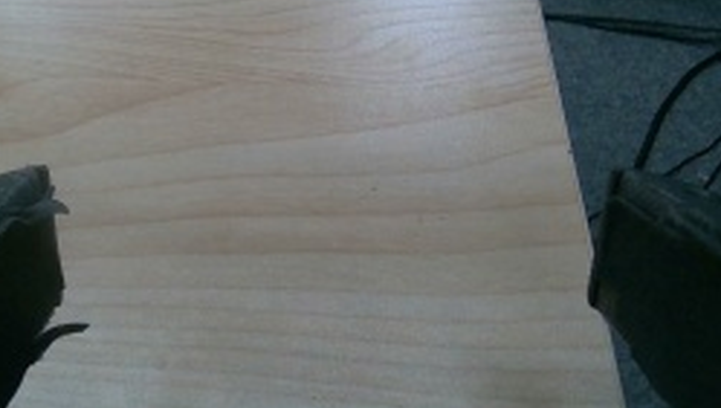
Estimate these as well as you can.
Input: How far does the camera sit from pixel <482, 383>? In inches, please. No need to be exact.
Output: Roughly 5 inches from the viewpoint.
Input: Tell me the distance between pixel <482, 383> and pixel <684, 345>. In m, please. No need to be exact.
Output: The distance is about 0.04 meters.
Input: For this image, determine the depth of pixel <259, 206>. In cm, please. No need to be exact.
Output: The camera is 14 centimeters from pixel <259, 206>.
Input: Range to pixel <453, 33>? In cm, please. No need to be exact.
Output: That's 18 centimeters.
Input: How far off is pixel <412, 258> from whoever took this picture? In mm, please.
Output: Depth: 134 millimeters.
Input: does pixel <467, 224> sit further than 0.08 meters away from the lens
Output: yes
